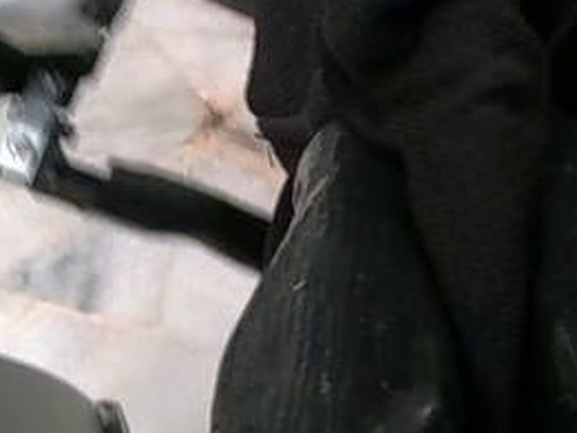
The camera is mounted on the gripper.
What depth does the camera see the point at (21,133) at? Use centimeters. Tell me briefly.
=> The point at (21,133) is at a depth of 26.0 cm.
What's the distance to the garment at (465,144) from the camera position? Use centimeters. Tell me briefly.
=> Relative to the camera, the garment at (465,144) sits at a depth of 6.5 cm.
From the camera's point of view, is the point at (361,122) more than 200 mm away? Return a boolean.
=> false
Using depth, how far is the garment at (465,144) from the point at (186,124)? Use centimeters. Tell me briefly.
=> The Euclidean distance from the garment at (465,144) to the point at (186,124) measures 94.7 cm.
